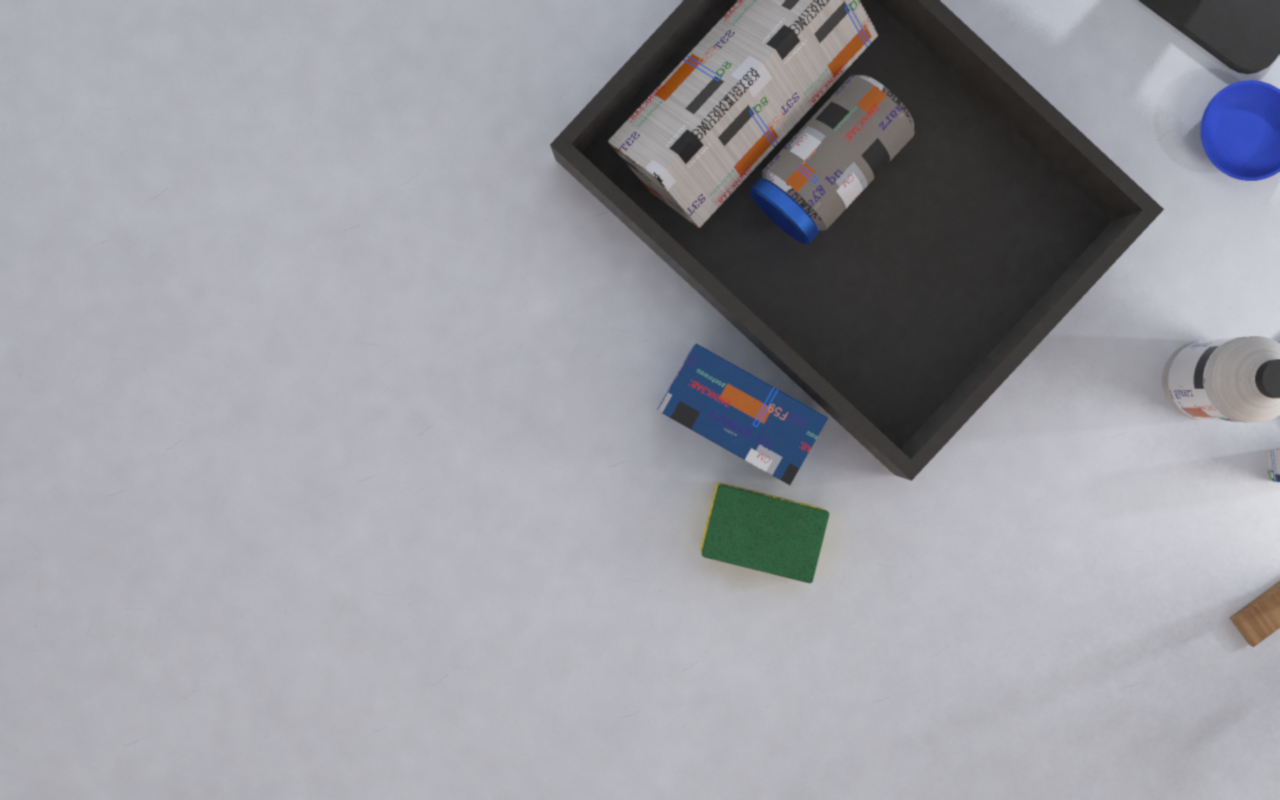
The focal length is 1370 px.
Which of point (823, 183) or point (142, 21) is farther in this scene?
point (142, 21)

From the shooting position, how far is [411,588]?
3.884 feet

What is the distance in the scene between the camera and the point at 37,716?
1185mm

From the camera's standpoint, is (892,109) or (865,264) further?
(865,264)

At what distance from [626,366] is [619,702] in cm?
29.1

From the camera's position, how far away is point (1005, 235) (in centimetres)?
117.9

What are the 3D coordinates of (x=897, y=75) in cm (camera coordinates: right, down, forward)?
(22.2, -27.9, 117.8)

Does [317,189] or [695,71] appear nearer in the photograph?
[695,71]

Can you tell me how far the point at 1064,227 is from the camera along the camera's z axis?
117.9 centimetres

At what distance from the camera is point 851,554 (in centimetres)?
118.4

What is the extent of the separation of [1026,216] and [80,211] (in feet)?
2.68

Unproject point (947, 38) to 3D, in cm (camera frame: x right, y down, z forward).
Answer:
(25.3, -29.7, 112.4)

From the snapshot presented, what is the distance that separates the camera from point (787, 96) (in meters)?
1.11

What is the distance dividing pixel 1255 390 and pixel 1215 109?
0.27 m

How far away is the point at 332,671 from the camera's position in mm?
1184

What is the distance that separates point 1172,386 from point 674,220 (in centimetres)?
44.6

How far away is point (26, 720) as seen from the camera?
1.19 meters
